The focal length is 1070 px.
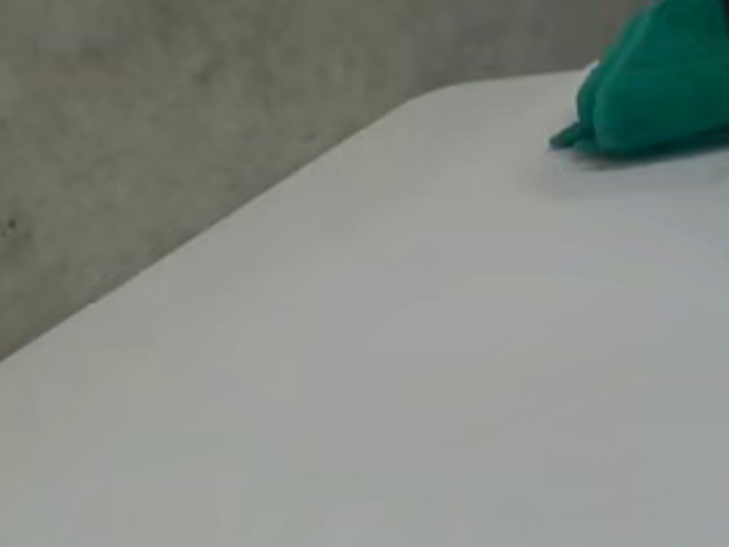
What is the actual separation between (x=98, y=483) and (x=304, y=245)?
0.849 ft

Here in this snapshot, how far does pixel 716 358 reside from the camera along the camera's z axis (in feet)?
1.389

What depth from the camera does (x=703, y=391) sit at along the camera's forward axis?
406 mm

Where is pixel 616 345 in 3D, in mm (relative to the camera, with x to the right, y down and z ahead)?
(105, 30, 455)

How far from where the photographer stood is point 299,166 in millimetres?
894

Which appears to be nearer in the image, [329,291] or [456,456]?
[456,456]

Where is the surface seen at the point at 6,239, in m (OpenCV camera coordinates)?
(-0.240, -0.023, 0.701)

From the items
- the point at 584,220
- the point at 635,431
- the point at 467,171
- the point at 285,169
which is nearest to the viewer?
the point at 635,431

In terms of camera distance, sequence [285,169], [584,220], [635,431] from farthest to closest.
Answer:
[285,169] > [584,220] > [635,431]

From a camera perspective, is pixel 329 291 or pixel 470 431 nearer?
pixel 470 431

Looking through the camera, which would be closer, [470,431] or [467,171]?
[470,431]

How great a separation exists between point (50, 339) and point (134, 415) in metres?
0.185

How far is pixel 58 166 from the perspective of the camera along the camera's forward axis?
28.60 inches

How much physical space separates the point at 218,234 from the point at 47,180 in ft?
0.457

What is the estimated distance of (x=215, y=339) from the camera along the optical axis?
0.605 meters

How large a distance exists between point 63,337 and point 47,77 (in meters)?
0.179

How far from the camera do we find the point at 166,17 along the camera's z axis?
79.0 centimetres

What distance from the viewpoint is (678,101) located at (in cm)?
60.2

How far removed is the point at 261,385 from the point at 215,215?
1.065 feet

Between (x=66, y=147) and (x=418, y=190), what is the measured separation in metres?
0.246

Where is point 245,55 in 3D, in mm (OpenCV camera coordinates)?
(-96, -175, 847)

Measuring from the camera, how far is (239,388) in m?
0.532

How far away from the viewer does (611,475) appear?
0.376m
